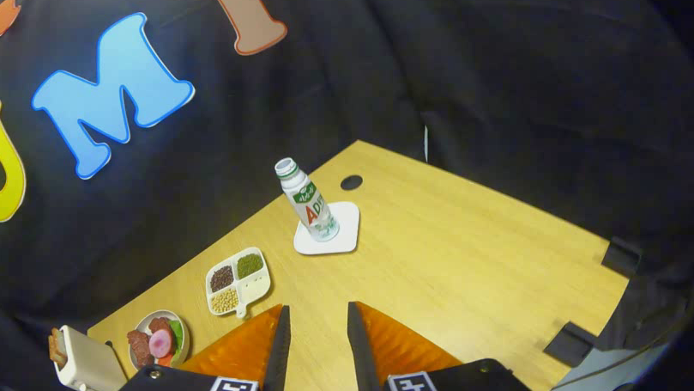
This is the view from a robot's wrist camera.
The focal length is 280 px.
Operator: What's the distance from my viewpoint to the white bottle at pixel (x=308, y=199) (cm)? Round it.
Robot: I'd say 48cm.
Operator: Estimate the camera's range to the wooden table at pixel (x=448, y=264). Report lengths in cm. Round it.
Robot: Somewhere near 41cm.
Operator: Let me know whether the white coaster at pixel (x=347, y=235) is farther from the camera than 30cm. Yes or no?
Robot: Yes.
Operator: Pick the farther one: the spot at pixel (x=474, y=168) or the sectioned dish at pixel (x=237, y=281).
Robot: It would be the spot at pixel (x=474, y=168).
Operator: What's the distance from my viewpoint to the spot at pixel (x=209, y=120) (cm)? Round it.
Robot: That's 55cm.
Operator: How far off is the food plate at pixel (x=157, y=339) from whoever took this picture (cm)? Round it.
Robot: Approximately 39cm.
